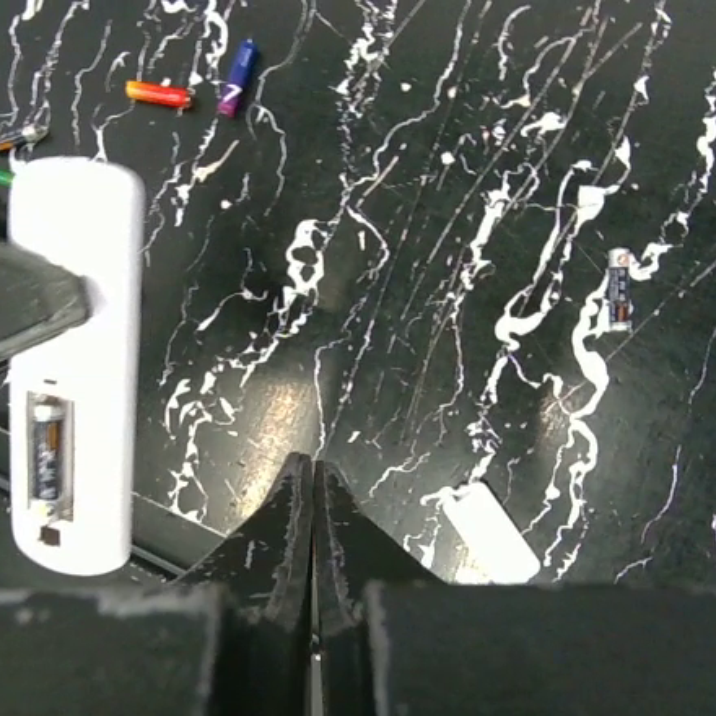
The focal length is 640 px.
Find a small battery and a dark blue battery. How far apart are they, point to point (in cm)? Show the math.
Small battery: pixel (620, 308), depth: about 32.8 cm
Dark blue battery: pixel (244, 61), depth: about 37.9 cm
Difference in the image plane: about 25.4 cm
Depth difference = 37.9 - 32.8 = 5.1 cm
Distance = sqrt(difference in the image plane^2 + depth difference^2) = sqrt(25.4^2 + 5.1^2) = 25.9 cm
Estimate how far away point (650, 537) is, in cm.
33.2
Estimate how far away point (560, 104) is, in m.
0.34
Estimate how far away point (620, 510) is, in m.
0.34
